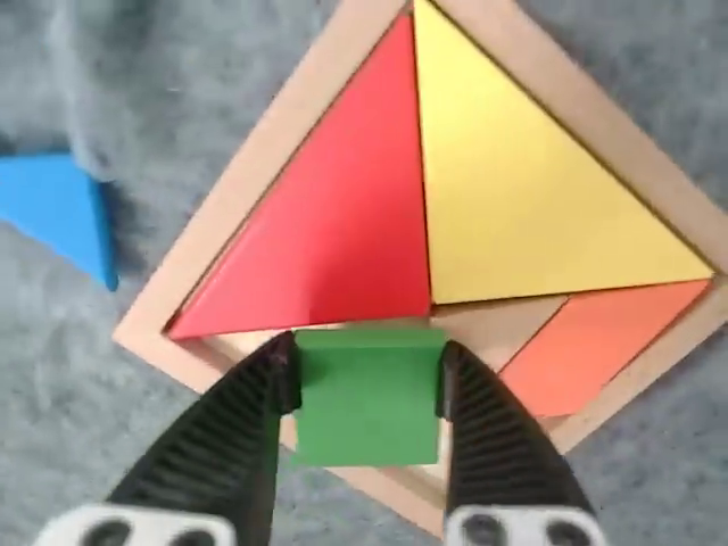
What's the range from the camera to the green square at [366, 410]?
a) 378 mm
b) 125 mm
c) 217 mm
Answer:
b
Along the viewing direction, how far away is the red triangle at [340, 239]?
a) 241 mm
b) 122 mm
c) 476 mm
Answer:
b
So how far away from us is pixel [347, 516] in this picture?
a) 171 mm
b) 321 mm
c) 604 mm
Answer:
a
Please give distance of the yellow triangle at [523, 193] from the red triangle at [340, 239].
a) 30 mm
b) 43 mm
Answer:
b
